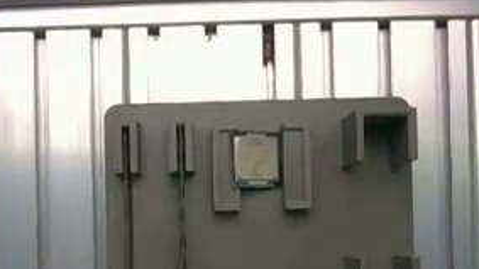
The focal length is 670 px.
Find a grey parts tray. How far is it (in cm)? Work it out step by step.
Position in the image: (266, 208)
Opposite edges: (109, 264), (416, 257)
Size in pixels = sqrt((416 - 109)**2 + (264 - 257)**2) = 307 px
Real size ~ 20.0 cm
Distance from the camera = focal length * real size / size in pixels = 670 * 20.0 / 307 = 43.6 cm
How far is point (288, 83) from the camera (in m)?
0.464
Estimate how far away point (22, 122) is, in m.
0.468
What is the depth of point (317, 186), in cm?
45.4
